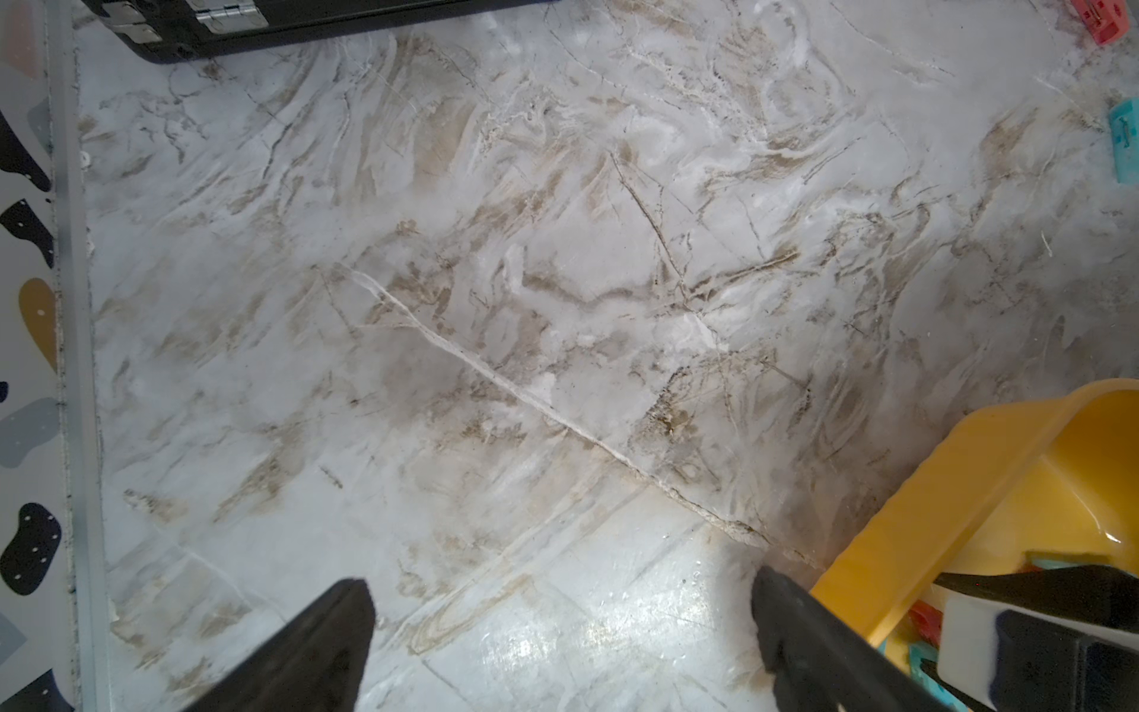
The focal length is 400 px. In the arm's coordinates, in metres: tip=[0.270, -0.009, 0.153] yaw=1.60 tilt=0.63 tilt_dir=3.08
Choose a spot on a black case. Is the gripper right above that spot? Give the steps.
Black case: pixel (164, 28)
Where the gripper would land: (548, 500)
Gap right in the image ≈ -0.215 m
Gap up in the image ≈ 0.244 m
Image right, in the arm's axes = (cos(yaw), sin(yaw)) = (cos(1.60), sin(1.60)) = (-0.029, 1.000)
Image up, in the arm's axes = (-sin(yaw), cos(yaw)) = (-1.000, -0.029)
Move = gap right * image right + gap up * image up = -0.215 * (-0.029, 1.000) + 0.244 * (-1.000, -0.029) = (-0.238, -0.222) m
Target = tip + move = (0.270, -0.009) + (-0.238, -0.222) = (0.032, -0.231) m
Length of the move = sqrt((-0.238)^2 + (-0.222)^2) = 0.325 m
Lined up (within 0.02 m)? 0.325 >= 0.02, so no
